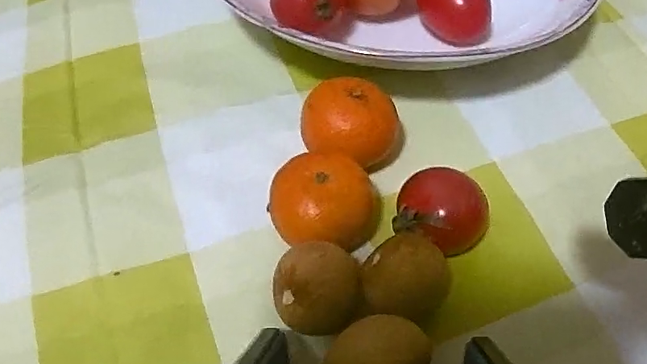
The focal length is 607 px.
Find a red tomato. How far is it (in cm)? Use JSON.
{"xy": [443, 209], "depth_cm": 18.0}
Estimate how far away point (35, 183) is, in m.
0.20
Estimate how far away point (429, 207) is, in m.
0.18
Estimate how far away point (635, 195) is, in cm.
12.9
